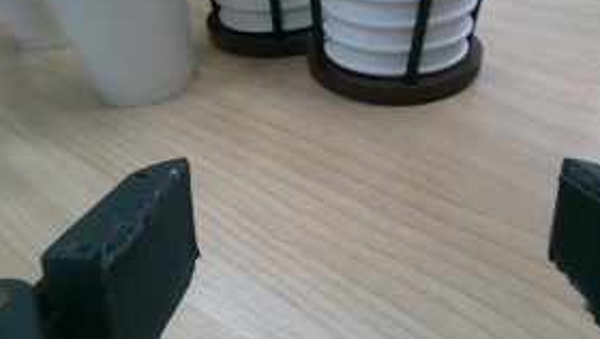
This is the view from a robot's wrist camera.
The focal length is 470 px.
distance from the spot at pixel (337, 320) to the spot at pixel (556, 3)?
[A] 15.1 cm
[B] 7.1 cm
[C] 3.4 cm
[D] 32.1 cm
D
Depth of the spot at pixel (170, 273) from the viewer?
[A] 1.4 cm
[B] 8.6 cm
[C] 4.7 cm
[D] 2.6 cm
B
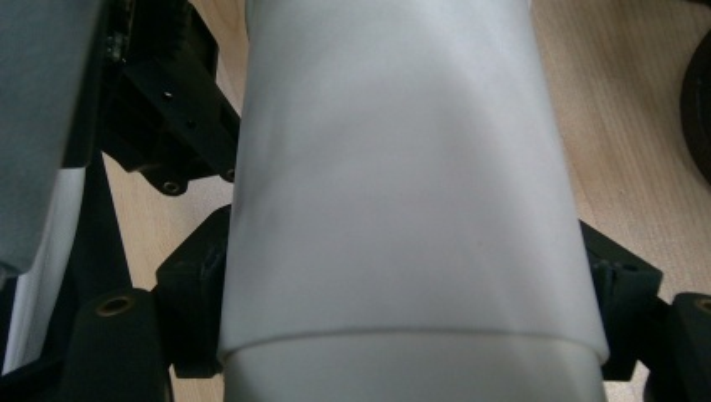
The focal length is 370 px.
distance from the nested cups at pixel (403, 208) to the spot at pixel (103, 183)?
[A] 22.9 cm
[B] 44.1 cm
A
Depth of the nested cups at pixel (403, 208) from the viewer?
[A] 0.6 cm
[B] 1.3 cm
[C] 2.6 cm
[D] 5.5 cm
D
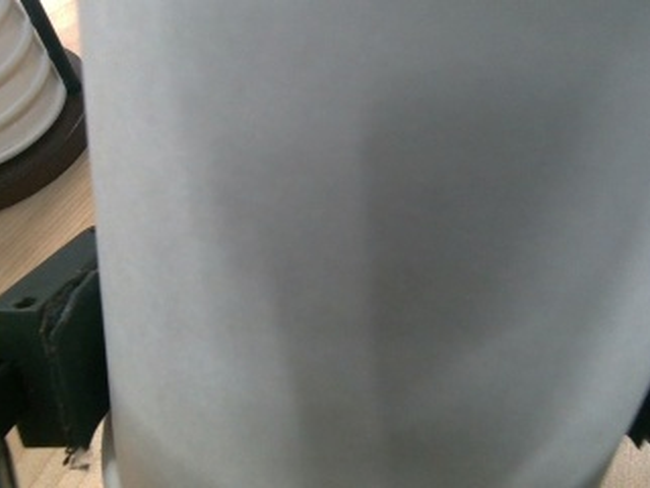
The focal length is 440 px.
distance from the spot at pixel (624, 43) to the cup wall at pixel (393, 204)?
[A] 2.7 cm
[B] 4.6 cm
A
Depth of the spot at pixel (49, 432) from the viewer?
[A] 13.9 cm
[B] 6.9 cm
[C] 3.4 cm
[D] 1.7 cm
B
